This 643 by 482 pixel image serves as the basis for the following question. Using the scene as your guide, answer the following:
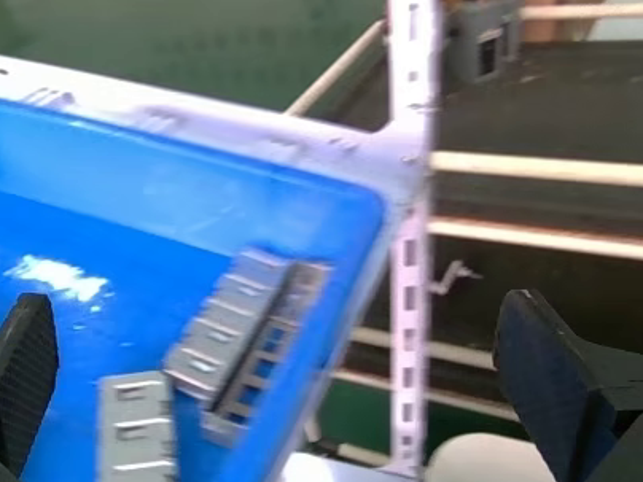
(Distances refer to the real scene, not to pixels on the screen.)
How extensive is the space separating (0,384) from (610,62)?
59.91 inches

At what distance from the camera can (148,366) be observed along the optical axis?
370 mm

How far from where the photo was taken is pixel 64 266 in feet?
1.416

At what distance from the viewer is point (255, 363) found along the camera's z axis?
1.193 feet

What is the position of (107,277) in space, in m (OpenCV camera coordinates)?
(-0.136, 0.023, 0.426)

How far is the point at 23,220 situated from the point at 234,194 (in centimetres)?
15.9

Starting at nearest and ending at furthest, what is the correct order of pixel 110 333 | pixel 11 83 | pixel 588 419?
pixel 588 419 < pixel 110 333 < pixel 11 83

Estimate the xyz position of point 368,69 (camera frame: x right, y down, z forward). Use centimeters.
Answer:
(9.3, -36.6, 152.6)

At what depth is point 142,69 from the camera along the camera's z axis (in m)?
3.671

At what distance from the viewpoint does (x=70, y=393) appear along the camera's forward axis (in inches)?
13.82

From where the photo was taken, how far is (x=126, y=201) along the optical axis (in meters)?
0.463

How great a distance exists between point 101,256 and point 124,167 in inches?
2.43

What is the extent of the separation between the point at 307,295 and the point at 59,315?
14.8 centimetres

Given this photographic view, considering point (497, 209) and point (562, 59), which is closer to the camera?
point (497, 209)

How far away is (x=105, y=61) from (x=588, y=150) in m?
3.216

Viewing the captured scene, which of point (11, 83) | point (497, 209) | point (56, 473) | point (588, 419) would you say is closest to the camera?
point (588, 419)

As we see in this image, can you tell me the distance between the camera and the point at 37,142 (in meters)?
0.465

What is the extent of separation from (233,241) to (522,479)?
15.38 inches

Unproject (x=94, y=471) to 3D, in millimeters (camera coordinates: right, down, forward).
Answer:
(-109, 111, 315)

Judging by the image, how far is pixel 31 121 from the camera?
45.9 centimetres

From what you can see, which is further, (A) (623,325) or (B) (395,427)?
(A) (623,325)

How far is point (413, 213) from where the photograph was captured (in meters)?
0.575

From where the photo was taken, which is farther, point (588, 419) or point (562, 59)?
point (562, 59)
